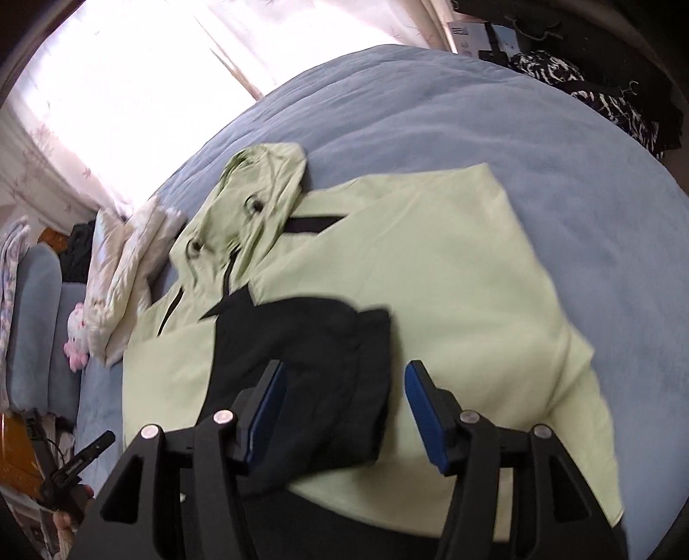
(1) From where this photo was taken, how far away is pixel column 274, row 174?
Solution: 0.339m
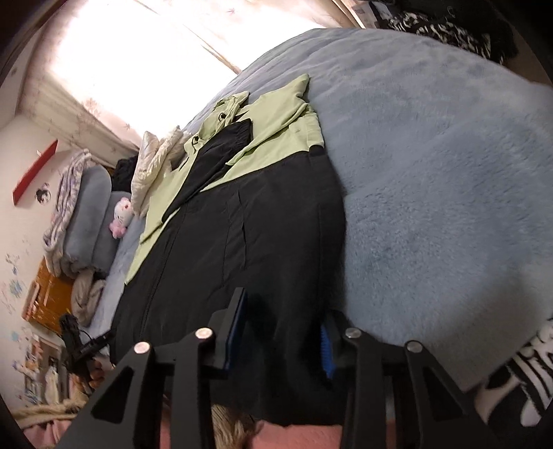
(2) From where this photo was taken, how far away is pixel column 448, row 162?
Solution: 0.092m
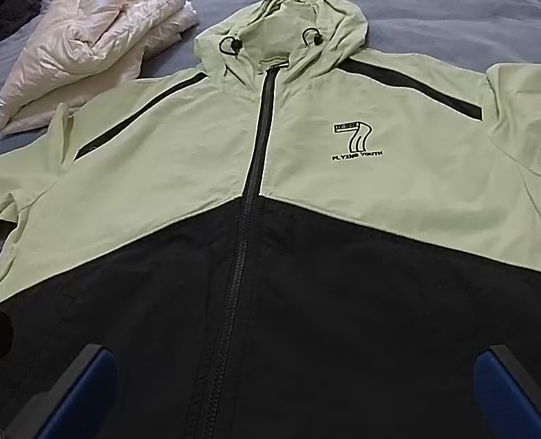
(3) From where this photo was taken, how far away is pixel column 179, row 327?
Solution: 0.283m
